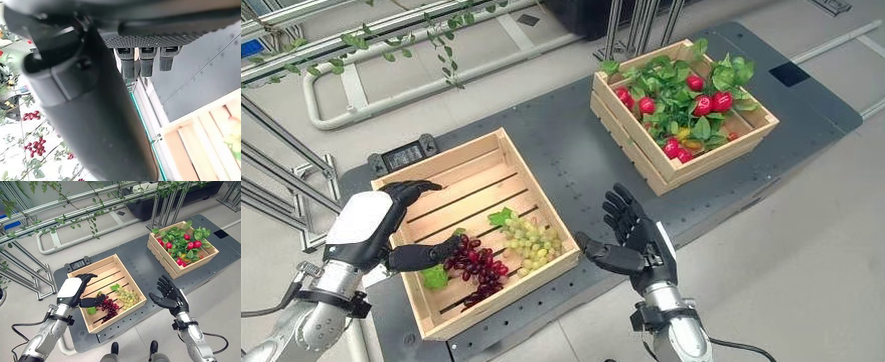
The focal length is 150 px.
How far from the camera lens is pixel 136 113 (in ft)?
0.255

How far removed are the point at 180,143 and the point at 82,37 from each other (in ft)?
1.897

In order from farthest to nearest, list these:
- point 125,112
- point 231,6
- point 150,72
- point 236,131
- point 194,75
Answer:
1. point 194,75
2. point 236,131
3. point 150,72
4. point 125,112
5. point 231,6

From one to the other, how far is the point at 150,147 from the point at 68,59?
2.82 inches

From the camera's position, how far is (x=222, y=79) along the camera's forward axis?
379 mm

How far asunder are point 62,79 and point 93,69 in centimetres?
1.1

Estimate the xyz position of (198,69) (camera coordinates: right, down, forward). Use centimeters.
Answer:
(23.8, -6.5, 45.3)

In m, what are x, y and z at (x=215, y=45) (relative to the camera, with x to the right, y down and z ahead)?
(0.239, -0.113, 0.372)

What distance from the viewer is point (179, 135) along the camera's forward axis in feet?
1.799

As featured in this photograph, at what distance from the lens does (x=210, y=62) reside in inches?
15.78

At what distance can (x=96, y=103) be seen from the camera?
0.059 metres

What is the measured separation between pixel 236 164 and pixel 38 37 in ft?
1.787

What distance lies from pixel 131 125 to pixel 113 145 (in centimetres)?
1.3

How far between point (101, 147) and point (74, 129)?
1.5 centimetres

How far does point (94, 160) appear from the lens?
0.071 m

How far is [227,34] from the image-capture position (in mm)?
331

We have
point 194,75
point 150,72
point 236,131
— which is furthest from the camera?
point 194,75

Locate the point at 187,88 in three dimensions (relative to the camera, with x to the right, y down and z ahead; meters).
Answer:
(0.240, -0.010, 0.532)

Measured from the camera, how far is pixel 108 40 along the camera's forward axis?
0.078 metres

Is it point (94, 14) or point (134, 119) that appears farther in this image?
point (134, 119)

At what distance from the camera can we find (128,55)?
0.482 feet

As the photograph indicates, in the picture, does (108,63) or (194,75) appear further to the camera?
(194,75)

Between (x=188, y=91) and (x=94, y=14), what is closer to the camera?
(x=94, y=14)
